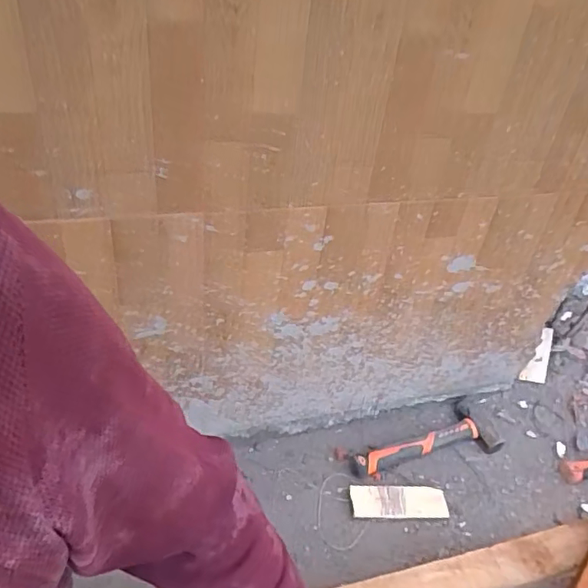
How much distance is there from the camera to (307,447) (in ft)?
3.012

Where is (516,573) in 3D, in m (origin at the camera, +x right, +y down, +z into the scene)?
(0.309, 0.387, 0.731)

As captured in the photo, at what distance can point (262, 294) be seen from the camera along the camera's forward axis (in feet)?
2.264

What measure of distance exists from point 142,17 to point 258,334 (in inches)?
16.21

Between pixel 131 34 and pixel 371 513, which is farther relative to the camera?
pixel 371 513

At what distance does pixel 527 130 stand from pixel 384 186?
19.6 cm

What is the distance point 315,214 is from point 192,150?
0.553 ft

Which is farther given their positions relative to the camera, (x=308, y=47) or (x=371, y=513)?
(x=371, y=513)

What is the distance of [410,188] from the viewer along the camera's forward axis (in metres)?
0.655

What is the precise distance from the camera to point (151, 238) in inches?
23.14

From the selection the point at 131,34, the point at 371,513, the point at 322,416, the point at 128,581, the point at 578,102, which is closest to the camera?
the point at 131,34

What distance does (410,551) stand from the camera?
79.0 centimetres

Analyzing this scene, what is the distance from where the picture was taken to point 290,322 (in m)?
0.735

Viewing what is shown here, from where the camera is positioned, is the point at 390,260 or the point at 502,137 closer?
the point at 502,137

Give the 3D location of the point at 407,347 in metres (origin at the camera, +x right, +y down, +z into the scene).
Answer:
(0.184, 0.086, 0.848)

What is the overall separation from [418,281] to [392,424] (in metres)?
0.332

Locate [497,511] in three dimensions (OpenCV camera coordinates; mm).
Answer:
(328, 351, 850)

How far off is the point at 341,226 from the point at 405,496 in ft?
1.542

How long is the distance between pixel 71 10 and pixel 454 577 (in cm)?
79.2

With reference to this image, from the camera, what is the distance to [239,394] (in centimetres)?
79.4

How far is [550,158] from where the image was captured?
0.692 m

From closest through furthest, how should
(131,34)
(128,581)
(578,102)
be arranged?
(131,34), (578,102), (128,581)

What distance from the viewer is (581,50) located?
608 mm
